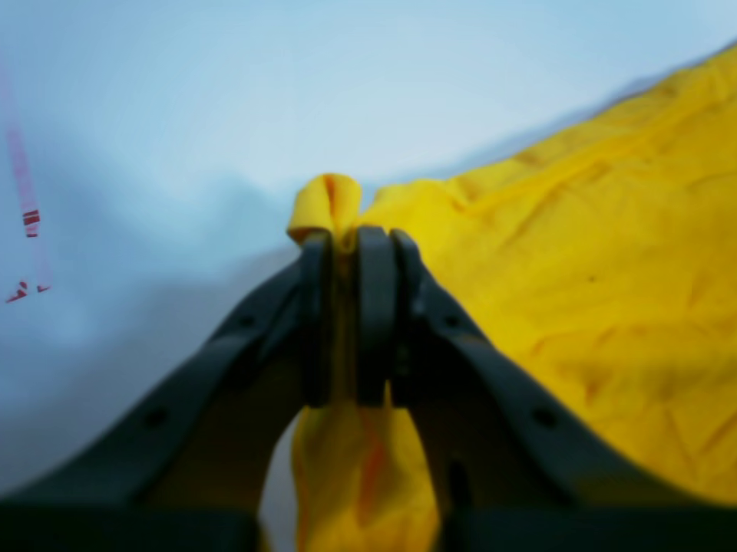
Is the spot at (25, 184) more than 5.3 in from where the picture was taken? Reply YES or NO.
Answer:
YES
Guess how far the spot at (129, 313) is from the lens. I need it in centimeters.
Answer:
20.0 cm
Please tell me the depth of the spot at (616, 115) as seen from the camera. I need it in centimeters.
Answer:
16.1 cm
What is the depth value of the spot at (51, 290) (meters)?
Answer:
0.212 m
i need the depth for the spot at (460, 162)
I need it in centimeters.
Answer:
17.8 cm
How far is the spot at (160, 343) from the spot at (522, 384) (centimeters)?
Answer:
17.8 cm
